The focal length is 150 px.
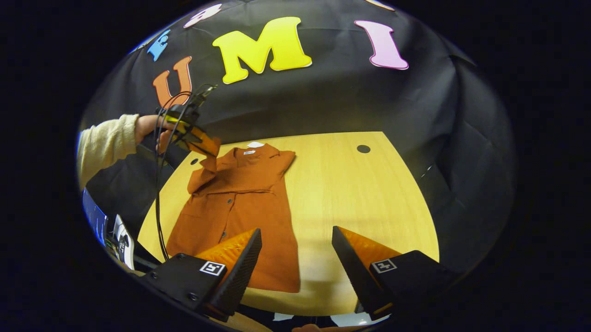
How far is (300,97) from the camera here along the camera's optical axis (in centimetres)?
52.0

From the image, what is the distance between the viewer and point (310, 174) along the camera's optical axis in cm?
48.6

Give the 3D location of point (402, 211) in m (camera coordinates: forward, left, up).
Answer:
(0.315, -0.288, -0.130)

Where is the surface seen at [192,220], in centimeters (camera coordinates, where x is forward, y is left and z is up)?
(37.9, 34.2, -18.9)

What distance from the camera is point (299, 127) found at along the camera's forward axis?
64.9 centimetres

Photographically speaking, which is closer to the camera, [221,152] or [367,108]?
[367,108]

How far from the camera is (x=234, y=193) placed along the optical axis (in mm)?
451

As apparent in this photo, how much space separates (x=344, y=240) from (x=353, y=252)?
0.02m

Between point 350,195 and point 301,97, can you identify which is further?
point 301,97

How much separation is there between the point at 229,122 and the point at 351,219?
67.4 cm

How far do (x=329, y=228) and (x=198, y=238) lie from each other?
37.1cm

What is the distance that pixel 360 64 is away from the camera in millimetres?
374

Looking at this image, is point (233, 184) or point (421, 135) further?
point (421, 135)

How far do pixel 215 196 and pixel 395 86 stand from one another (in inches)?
33.14

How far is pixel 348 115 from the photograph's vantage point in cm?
57.2

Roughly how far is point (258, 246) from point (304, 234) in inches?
9.00

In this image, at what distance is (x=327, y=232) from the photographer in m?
0.32

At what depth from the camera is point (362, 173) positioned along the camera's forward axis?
455 mm

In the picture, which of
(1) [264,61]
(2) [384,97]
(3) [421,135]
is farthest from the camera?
(3) [421,135]

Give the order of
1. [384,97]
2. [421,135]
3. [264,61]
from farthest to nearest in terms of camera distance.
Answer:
1. [421,135]
2. [384,97]
3. [264,61]

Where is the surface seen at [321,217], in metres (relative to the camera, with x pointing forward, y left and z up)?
(0.358, -0.063, -0.138)

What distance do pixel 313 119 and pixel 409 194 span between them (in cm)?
50.0

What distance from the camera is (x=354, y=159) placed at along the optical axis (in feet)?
1.69
